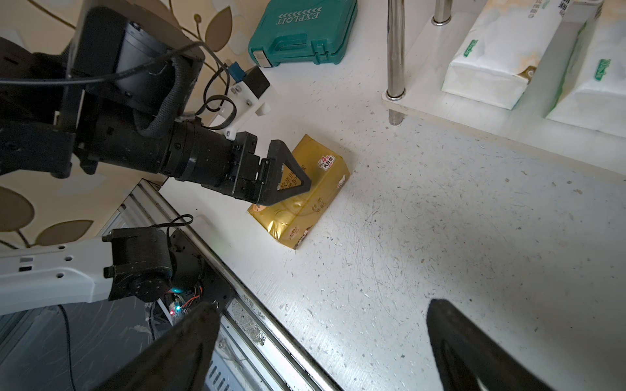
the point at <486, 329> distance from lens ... 27.0 cm.
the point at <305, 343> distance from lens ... 32.3 cm.
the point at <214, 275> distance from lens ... 39.6 cm.
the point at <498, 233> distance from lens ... 30.2 cm.
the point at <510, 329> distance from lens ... 26.4 cm.
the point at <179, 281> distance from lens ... 35.7 cm.
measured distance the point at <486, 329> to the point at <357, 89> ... 42.8 cm.
